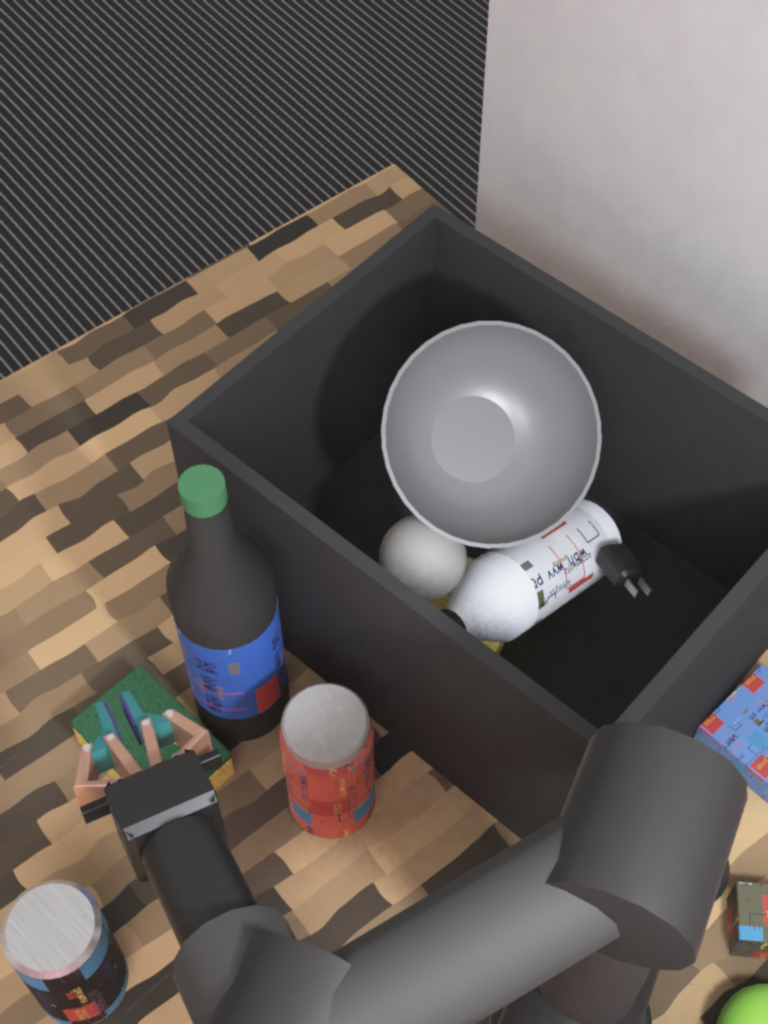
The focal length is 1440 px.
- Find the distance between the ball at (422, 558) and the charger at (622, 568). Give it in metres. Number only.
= 0.17
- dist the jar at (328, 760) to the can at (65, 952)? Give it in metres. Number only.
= 0.21
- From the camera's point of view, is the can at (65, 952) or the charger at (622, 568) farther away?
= charger
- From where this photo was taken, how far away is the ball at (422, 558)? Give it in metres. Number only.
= 1.06
